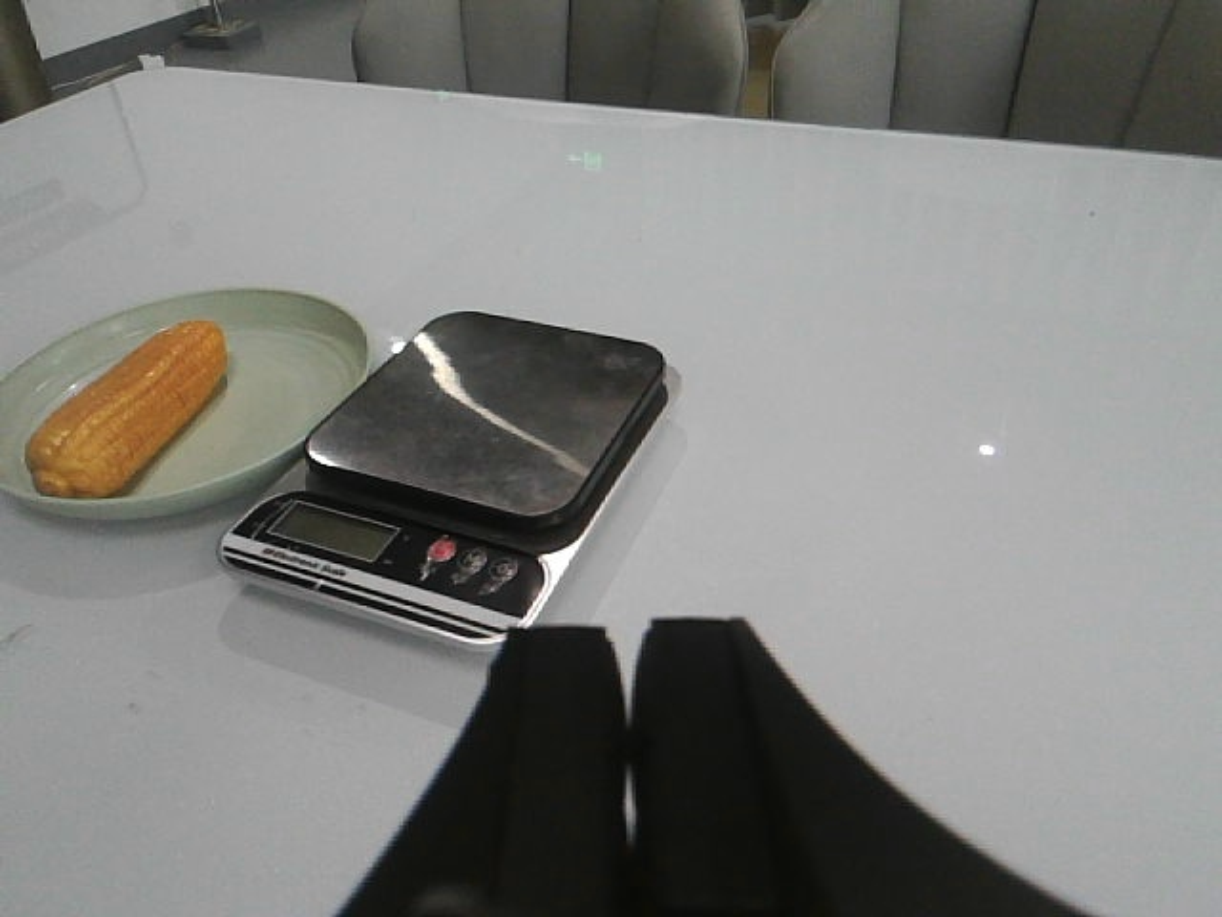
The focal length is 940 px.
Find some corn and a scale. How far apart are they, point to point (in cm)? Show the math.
Corn: pixel (107, 430), depth ≈ 44.4 cm
Scale: pixel (464, 472), depth ≈ 41.2 cm
Gap across the image ≈ 17.2 cm
Depth gap = 44.4 - 41.2 = 3.2 cm
Total distance = sqrt(gap across the image^2 + depth gap^2) = sqrt(17.2^2 + 3.2^2) = 17.5 cm
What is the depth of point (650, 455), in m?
0.48
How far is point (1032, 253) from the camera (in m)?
0.65
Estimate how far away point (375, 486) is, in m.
0.41
